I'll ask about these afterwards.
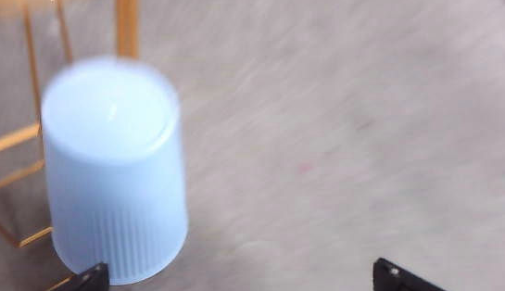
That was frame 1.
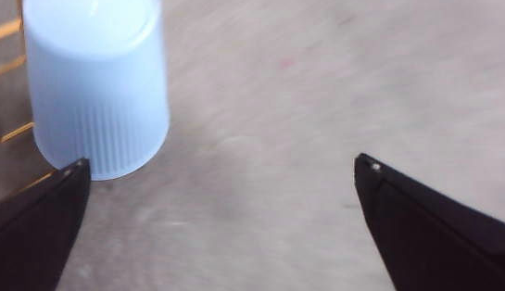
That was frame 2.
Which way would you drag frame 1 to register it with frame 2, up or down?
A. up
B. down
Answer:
A.
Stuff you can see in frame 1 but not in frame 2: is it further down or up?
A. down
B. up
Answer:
B.
